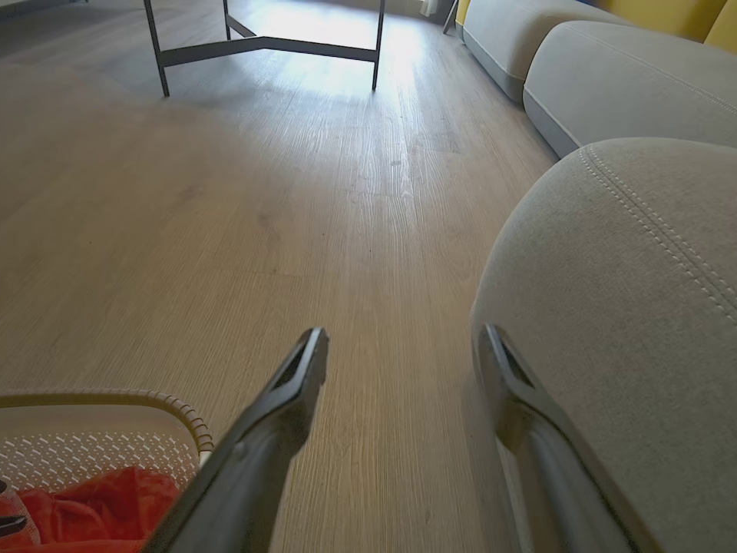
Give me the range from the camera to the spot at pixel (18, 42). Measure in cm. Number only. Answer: 140.7
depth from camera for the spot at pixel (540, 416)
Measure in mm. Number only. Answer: 77
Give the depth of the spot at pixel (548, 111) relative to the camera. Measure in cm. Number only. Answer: 110.9
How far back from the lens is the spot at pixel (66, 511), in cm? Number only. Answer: 29.0
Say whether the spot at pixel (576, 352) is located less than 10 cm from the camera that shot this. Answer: no
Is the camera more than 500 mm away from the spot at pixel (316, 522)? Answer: no
